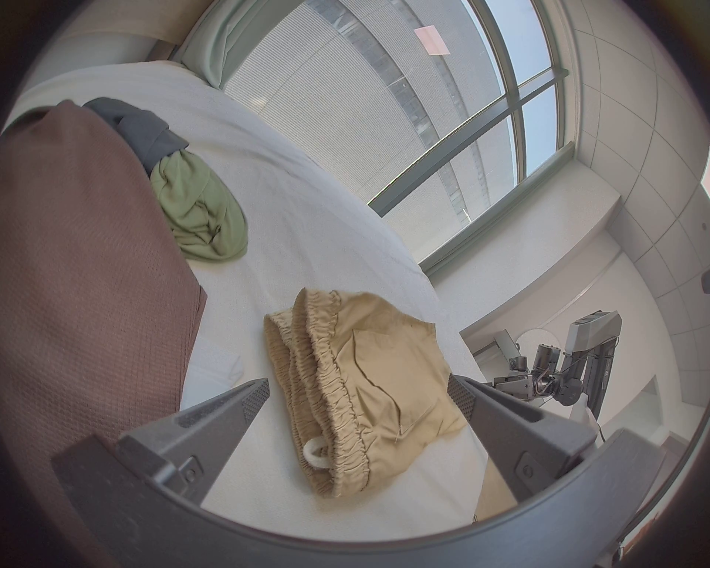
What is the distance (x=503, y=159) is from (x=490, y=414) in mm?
2330

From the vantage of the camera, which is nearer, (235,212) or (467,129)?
(235,212)

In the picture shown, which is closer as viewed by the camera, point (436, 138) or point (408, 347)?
point (408, 347)

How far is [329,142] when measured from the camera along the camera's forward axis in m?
1.02

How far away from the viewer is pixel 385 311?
10.89 inches

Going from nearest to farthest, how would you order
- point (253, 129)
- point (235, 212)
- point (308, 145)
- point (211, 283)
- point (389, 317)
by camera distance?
1. point (211, 283)
2. point (235, 212)
3. point (389, 317)
4. point (253, 129)
5. point (308, 145)

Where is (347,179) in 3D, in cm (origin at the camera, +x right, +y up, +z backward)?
(-5.1, 75.1, -126.8)

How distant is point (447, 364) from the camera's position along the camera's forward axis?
0.46 meters

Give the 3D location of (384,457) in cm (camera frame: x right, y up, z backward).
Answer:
(2.3, -13.5, -11.7)

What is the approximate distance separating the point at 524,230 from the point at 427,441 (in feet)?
7.54

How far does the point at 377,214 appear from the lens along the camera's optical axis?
4.731 ft

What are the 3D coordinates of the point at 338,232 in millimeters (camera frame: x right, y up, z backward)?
(-41, 128, -460)

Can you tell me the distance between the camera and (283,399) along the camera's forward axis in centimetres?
13.7

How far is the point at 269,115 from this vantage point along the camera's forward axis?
2.513 ft

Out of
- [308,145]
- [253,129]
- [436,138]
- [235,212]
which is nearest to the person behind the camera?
[235,212]

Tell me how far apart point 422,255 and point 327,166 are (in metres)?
1.49

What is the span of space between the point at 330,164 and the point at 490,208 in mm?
1670

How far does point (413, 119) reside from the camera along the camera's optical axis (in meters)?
1.02

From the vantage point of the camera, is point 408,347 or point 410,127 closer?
point 408,347

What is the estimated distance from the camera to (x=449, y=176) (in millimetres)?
1403

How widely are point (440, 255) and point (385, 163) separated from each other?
1144 millimetres

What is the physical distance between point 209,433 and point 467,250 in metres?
2.30

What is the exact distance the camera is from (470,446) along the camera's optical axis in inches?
12.47
